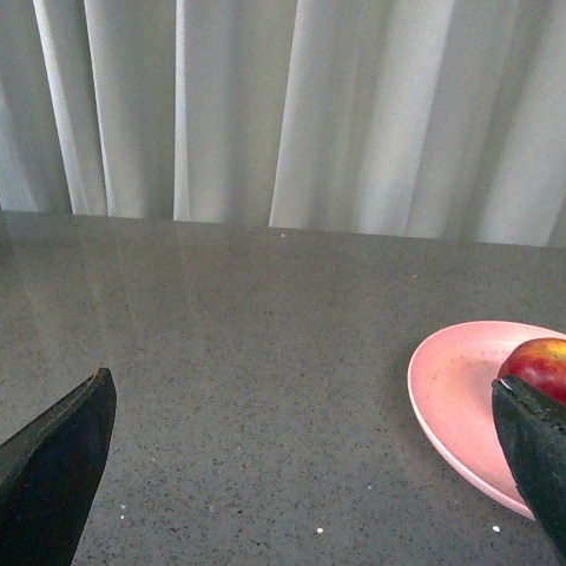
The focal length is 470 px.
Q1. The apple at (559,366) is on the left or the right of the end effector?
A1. right

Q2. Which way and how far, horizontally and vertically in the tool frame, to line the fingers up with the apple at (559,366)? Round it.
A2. right 23 centimetres; down 16 centimetres

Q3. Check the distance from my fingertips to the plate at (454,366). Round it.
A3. 41 centimetres

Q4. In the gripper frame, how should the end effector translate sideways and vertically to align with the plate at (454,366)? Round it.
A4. right 19 centimetres; down 23 centimetres

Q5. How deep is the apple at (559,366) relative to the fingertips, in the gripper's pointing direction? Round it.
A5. 21 centimetres

